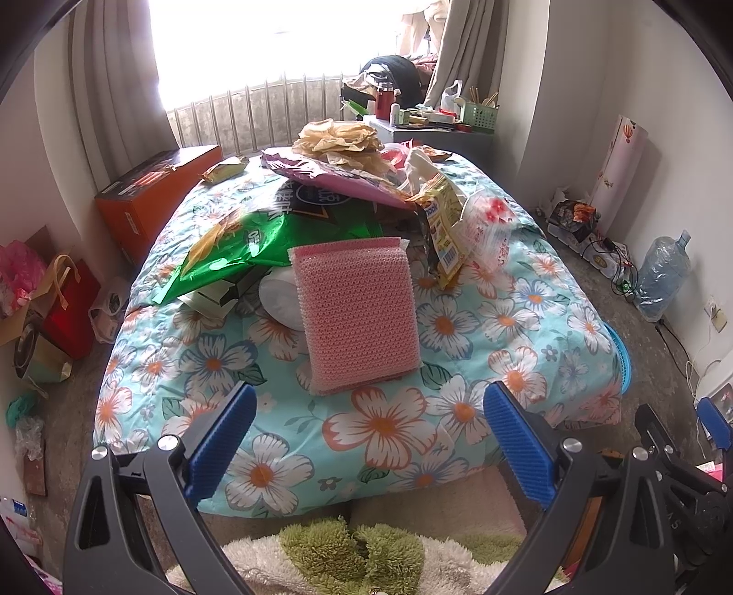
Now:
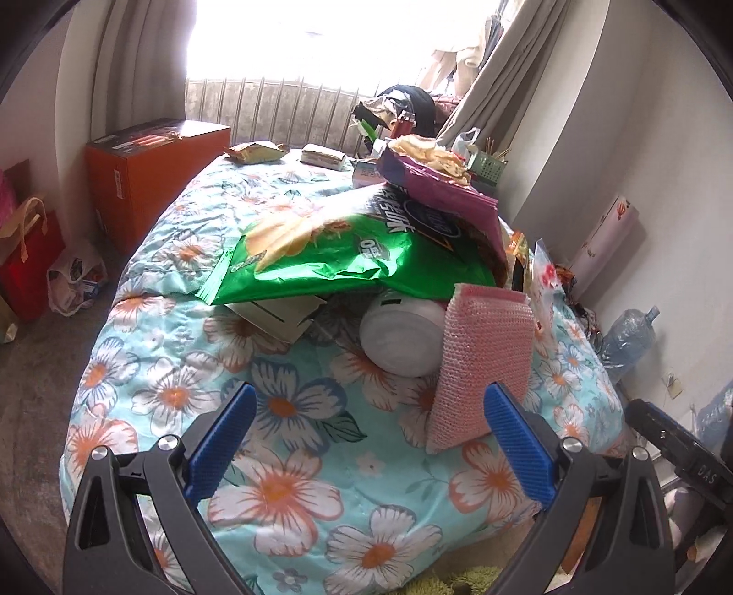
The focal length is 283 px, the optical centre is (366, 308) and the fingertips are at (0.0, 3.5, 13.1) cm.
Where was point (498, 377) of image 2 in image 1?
[352, 321]
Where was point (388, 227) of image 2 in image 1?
[269, 216]
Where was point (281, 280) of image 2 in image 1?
[192, 278]
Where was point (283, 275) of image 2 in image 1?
[194, 274]
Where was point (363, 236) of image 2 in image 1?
[250, 229]
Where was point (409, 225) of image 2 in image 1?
[287, 209]
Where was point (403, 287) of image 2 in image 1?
[267, 261]
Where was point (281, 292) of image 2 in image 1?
[193, 286]
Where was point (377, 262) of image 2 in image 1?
[253, 247]
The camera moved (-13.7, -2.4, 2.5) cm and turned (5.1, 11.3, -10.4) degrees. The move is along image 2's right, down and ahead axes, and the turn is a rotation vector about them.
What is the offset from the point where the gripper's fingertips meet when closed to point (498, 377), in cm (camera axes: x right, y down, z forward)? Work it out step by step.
In image 1: (352, 321)
Lens distortion: noticeable, but triangulation still works here
Corrected for the turn = (352, 321) rotated by (-5.1, -11.3, 10.4) degrees = (290, 339)
Disparity in x = 290 - 498 = -208 px
Pixels from centre = 290 - 366 = -76 px
Depth = (focal length · move right - pixels from centre · move ahead) / disparity = (283 · (-13.7) - (-76) · 2.5) / (-208) = (-3877.1 - (-190)) / (-208) = -3687.1 / (-208) = 17.7 cm
Right of the camera ≈ 9.1 cm
Down from the camera ≈ 4.8 cm
From the fingertips = (right, down, depth) - fingertips = (9.1, 4.8, 17.7) - (0.0, 3.5, 13.1) = (9.1, 1.3, 4.6) cm
Is that point where the fingertips would close? no
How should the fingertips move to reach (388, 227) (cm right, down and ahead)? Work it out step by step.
In image 1: (269, 216)
Lens distortion: small
Corrected for the turn = (269, 216) rotated by (-5.1, -11.3, 10.4) degrees = (223, 215)
Disparity in x = 223 - 388 = -165 px
Pixels from centre = 223 - 366 = -143 px
Depth = (focal length · move right - pixels from centre · move ahead) / disparity = (283 · (-13.7) - (-143) · 2.5) / (-165) = (-3877.1 - (-357.5)) / (-165) = -3519.6 / (-165) = 21.3 cm
Right of the camera ≈ 1.7 cm
Down from the camera ≈ -6.3 cm
From the fingertips = (right, down, depth) - fingertips = (1.7, -6.3, 21.3) - (0.0, 3.5, 13.1) = (1.7, -9.8, 8.2) cm
Is that point where the fingertips would close? no
